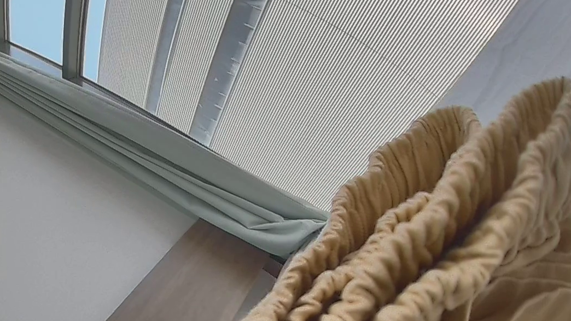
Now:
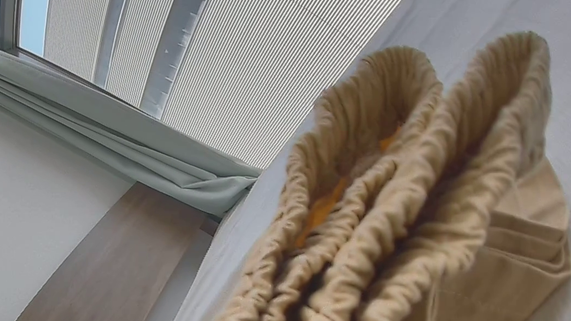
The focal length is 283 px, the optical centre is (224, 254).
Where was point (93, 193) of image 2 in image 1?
[156, 228]
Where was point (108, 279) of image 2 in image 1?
[171, 319]
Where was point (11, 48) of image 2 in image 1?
[75, 77]
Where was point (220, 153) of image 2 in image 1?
[287, 194]
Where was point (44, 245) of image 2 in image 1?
[106, 279]
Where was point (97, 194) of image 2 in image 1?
[160, 229]
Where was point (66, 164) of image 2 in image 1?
[129, 197]
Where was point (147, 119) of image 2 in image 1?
[211, 155]
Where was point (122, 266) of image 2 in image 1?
[185, 305]
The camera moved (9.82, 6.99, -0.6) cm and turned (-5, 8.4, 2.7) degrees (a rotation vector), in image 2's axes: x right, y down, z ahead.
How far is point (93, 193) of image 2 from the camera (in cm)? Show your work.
In image 1: (156, 228)
Lens distortion: too large to triangulate
Estimated depth ≈ 124.2 cm
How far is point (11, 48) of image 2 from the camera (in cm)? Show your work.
In image 1: (75, 77)
Lens distortion: too large to triangulate
Estimated depth ≈ 114.6 cm
